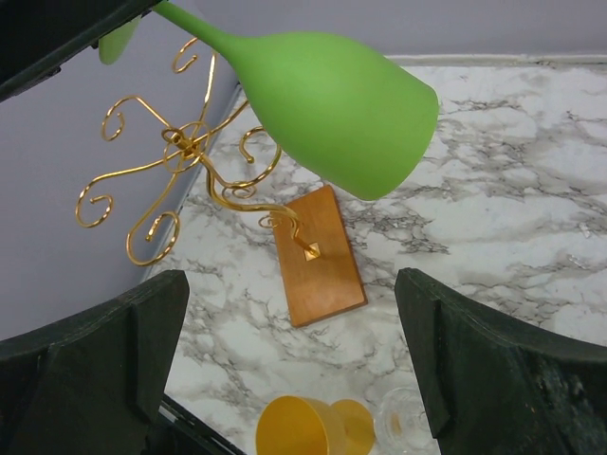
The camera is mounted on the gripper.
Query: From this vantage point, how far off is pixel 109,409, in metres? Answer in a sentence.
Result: In this image, the depth of pixel 109,409 is roughly 0.091 m.
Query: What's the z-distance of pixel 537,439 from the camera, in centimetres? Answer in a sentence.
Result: The camera sees pixel 537,439 at a depth of 6.4 cm.
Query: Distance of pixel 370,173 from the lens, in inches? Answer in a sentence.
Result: In this image, the depth of pixel 370,173 is roughly 8.3 in.
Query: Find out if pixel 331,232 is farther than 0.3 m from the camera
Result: Yes
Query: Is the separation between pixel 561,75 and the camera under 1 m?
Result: Yes
